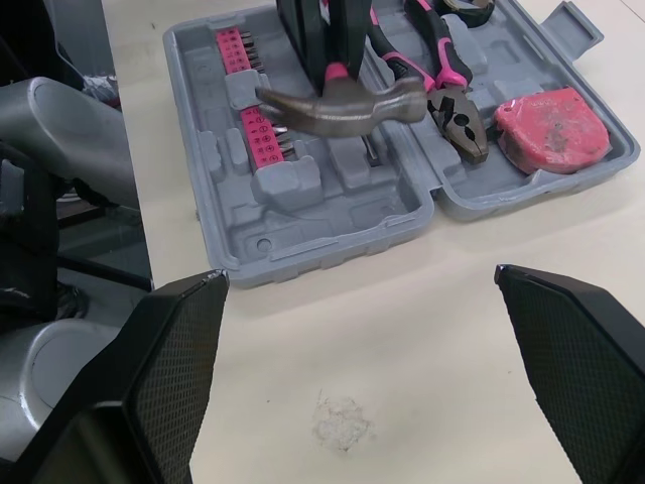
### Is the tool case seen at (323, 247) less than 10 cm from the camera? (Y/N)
N

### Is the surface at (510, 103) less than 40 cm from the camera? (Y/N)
Y

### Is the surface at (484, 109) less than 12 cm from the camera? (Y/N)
N

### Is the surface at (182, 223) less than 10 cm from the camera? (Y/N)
N

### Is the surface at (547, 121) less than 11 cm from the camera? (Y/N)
N

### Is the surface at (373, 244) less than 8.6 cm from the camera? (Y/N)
N

